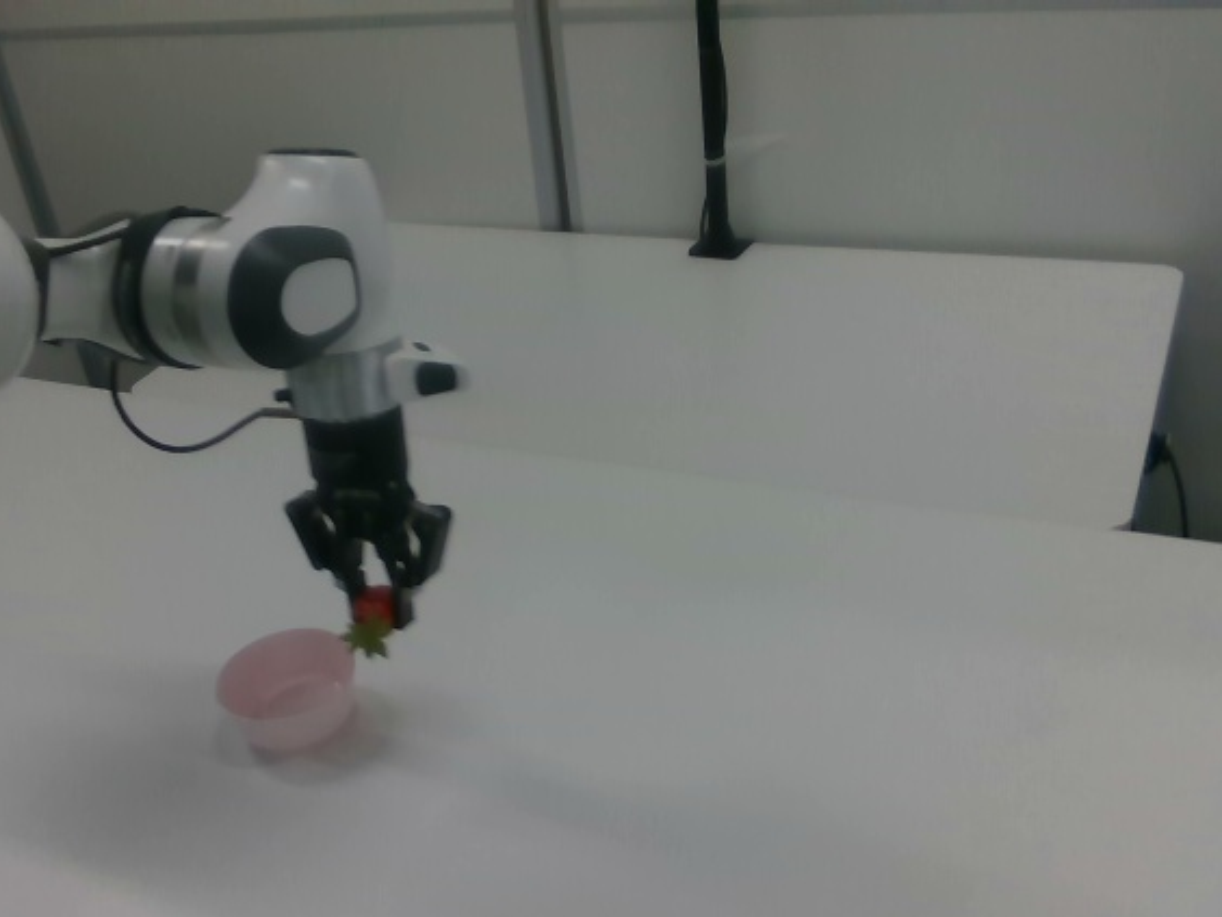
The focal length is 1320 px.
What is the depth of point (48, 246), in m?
0.813
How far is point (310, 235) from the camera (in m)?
0.839
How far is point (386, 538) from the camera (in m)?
0.981
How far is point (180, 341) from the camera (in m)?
0.838
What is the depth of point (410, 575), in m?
0.985
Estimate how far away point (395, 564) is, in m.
0.988
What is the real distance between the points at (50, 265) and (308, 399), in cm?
19.5
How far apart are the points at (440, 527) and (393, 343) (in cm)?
14.1
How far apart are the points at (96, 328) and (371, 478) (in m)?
0.214
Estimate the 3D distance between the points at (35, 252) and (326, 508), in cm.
29.1
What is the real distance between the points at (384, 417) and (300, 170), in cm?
18.6
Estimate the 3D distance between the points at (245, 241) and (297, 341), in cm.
6.8
